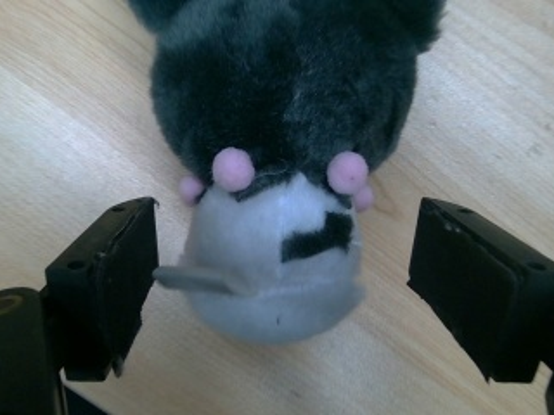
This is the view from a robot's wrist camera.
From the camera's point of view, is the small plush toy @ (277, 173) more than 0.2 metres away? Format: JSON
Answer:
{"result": false}
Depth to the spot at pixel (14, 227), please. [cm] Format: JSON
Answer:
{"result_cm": 13.7}
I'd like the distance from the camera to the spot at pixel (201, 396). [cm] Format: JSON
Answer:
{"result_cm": 15.1}
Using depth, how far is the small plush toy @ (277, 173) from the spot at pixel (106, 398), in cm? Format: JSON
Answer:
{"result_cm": 12.6}
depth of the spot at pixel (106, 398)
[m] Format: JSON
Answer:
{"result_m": 0.150}
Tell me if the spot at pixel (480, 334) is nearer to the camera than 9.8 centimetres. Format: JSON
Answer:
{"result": true}
